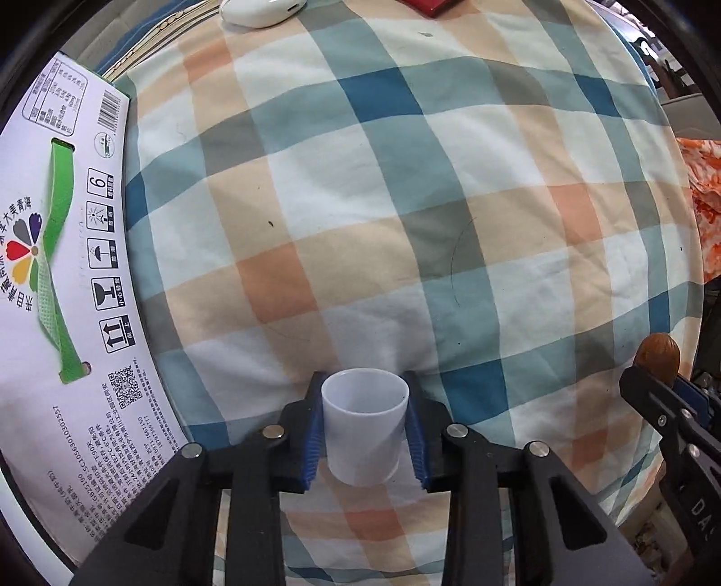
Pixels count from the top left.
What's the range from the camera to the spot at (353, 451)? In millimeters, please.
Around 98 mm.

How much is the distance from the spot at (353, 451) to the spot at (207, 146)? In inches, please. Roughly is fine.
Around 6 in.

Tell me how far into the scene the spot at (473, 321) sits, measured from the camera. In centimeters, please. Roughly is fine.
Around 11 cm.

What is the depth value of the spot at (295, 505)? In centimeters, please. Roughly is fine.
Around 13 cm.

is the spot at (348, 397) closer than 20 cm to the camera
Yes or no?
Yes.

